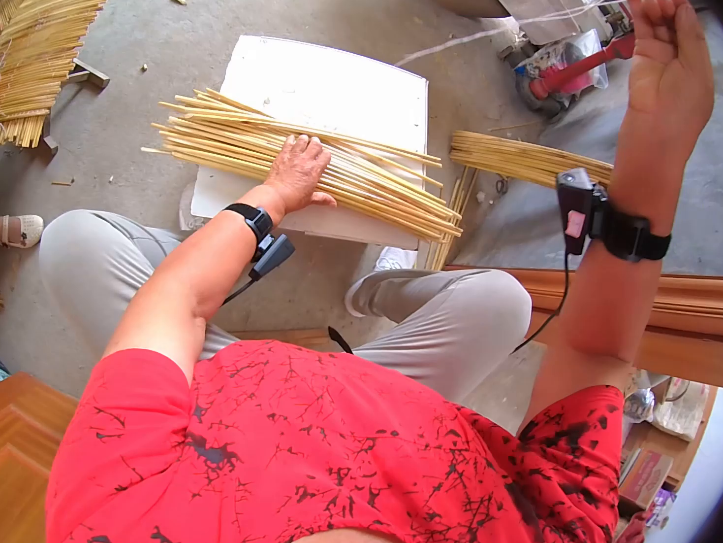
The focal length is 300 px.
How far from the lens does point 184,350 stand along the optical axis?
0.212 m

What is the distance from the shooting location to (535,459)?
179 millimetres

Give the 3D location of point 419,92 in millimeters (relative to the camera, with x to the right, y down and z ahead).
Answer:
(144, -400, 592)

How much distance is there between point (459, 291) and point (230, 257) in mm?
313

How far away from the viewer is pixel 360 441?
0.675 feet

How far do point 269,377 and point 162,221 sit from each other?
2.013 feet

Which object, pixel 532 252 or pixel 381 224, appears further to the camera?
pixel 532 252

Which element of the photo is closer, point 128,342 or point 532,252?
point 128,342

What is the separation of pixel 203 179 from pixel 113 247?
231 mm

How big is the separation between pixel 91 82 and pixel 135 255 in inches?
29.99

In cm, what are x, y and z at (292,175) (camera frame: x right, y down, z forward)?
(-9.8, -13.9, 41.6)

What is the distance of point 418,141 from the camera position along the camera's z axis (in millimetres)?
589

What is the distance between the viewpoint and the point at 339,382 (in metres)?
0.240

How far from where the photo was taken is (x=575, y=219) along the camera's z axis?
0.646 feet

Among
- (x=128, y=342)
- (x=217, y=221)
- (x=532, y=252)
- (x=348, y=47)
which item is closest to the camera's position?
(x=128, y=342)

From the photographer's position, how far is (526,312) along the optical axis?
1.316 feet

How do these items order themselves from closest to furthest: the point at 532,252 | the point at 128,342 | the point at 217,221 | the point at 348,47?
the point at 128,342, the point at 217,221, the point at 532,252, the point at 348,47

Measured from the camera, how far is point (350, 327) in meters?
0.795

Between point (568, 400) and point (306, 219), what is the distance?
47.0 centimetres

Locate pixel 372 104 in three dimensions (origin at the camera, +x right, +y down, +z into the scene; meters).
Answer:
(0.031, -0.337, 0.551)

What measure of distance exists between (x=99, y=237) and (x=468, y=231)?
935 millimetres

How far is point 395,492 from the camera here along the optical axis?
170mm
